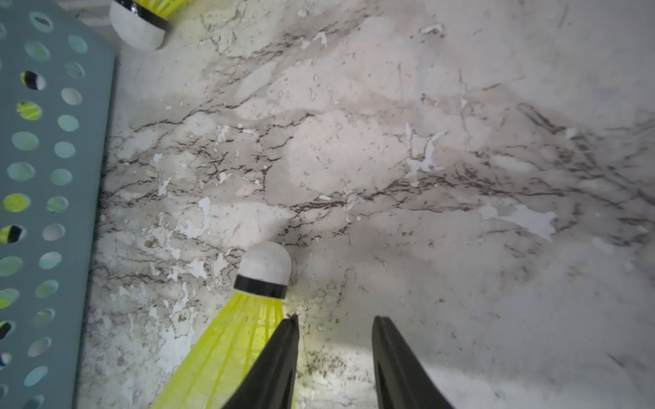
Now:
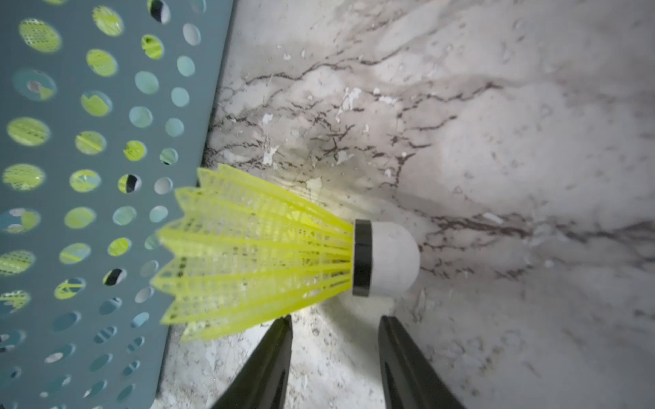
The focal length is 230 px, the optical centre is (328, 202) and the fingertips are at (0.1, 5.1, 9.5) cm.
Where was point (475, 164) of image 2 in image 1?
[308, 165]
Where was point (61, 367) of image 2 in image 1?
out of view
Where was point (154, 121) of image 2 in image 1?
[37, 173]
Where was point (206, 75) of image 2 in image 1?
[93, 128]
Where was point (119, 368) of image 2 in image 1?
out of view
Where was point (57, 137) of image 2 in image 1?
out of view
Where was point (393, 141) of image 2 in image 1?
[257, 159]
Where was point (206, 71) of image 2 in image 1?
[92, 125]
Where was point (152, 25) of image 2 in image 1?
[26, 92]
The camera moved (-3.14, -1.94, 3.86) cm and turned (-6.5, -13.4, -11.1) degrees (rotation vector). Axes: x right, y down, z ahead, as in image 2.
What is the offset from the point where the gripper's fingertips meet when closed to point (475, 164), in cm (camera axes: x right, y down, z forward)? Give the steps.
Match in image 1: (308, 165)
Lens distortion: small
Without the rotation = (308, 165) rotated by (6.5, 13.4, 11.1) degrees = (372, 139)
Parallax in x = 372 - 475 = -103 px
Pixels from centre = 372 - 328 = 44 px
Depth = (focal length · move right - pixels from centre · move ahead) / parallax = (230 · (-3.14) - 44 · 3.86) / (-103) = (-722.2 - 169.84) / (-103) = -892.04 / (-103) = 8.7 cm
Right of the camera = (x - centre x) · depth / focal length = (475 - 328) · 8.7 / 230 = 5.6 cm
Down from the camera = (y - centre y) · depth / focal length = (164 - 202) · 8.7 / 230 = -1.4 cm
From the fingertips = (right, down, depth) - fingertips = (5.6, -1.4, 8.7) - (0.1, 5.1, 9.5) = (5.5, -6.5, -0.8) cm
Between the fingers? no
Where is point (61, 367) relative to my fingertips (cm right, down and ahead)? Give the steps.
Match in image 1: out of view, so can't triangulate
Depth ≈ 10.2 cm
Right of the camera ≈ -11.9 cm
Down from the camera ≈ 6.8 cm
From the fingertips = (right, down, depth) - fingertips = (-11.9, 6.8, 10.2) - (0.1, 5.1, 9.5) = (-12.0, 1.7, 0.7) cm
Between the fingers? no
